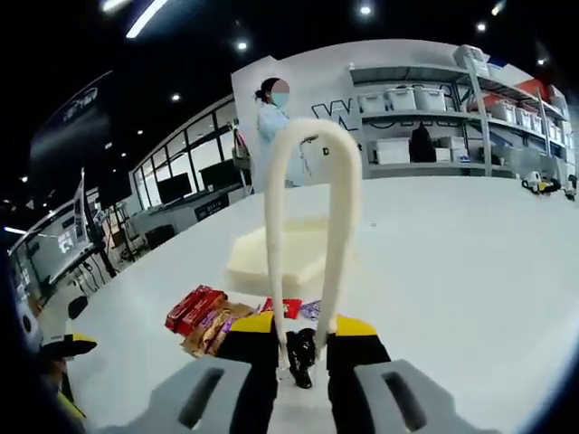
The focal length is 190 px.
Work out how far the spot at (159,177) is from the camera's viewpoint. Close to 173.3 in.
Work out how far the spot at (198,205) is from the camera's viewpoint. Close to 78.2 in.
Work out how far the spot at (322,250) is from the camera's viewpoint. Close to 12.6 in.
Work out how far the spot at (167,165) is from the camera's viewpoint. Close to 165.4 in.
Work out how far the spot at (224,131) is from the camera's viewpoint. Close to 141.5 in.
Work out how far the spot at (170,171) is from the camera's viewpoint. Close to 167.6 in.
